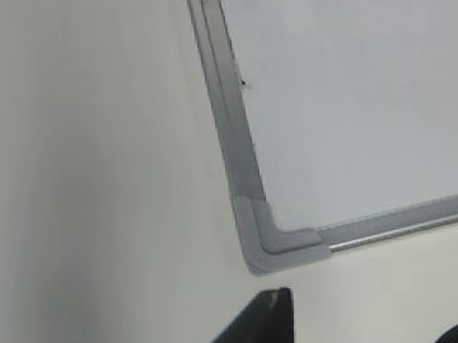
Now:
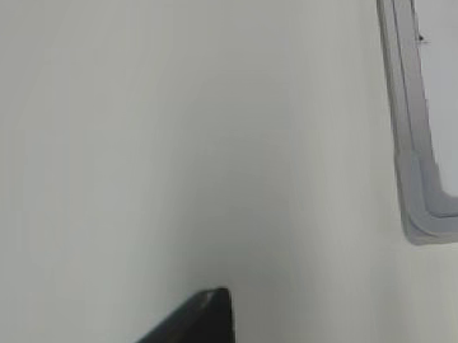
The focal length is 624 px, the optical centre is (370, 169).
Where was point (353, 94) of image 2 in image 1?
[184, 143]
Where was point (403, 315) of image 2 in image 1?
hidden
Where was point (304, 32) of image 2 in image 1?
[128, 84]
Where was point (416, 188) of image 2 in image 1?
[252, 230]
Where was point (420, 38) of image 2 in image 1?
[242, 83]
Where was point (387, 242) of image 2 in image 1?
[231, 279]
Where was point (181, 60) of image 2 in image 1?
[2, 125]
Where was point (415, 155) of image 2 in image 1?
[248, 198]
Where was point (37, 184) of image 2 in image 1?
out of view
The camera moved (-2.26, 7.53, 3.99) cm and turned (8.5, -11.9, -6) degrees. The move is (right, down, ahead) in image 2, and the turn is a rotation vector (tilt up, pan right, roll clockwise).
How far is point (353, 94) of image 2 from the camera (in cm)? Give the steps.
In image 1: (184, 143)
Lens distortion: small
With the camera's turn undone = (184, 143) rotated by (-8.5, 11.9, 6) degrees = (317, 223)
Parallax in y = 223 - 94 = 129 px
Pixels from centre = 223 - 169 = 54 px
Depth = (focal length * move down - pixels from centre * move ahead) / parallax = (624 * 7.53 - 54 * 3.99) / 129 = (4698.72 - 215.46) / 129 = 4483.26 / 129 = 34.8 cm
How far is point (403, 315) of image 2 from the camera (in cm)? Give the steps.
In image 1: hidden, so can't triangulate
Depth: about 30.6 cm
